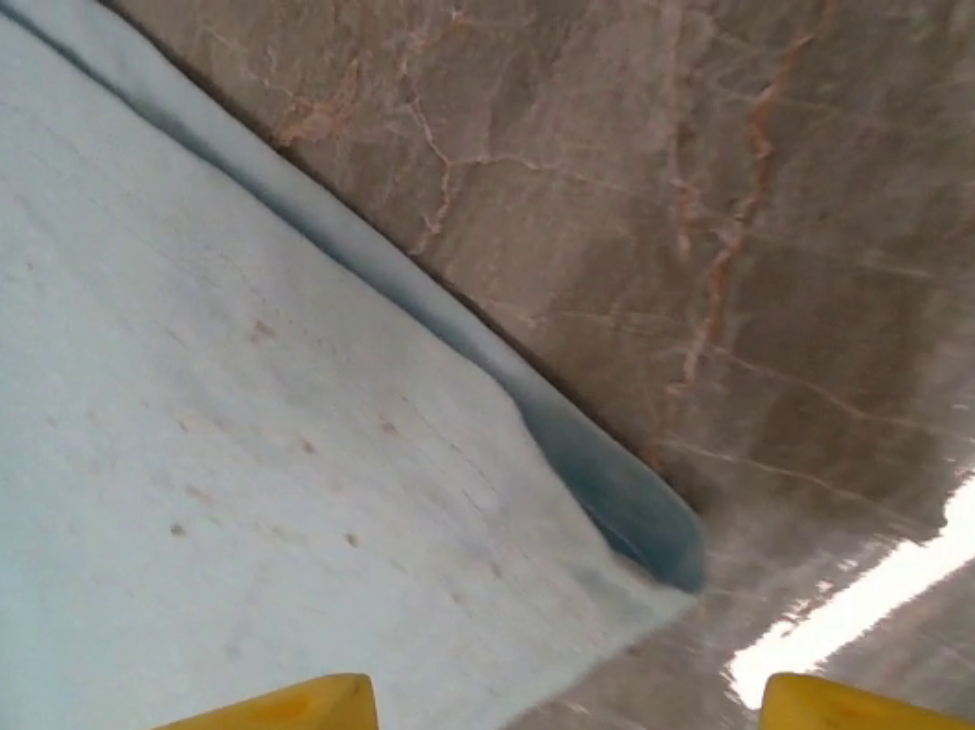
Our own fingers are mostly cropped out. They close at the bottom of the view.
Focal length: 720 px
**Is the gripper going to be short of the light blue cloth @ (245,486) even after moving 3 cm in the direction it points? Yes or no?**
yes

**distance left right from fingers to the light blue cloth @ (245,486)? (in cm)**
6 cm left

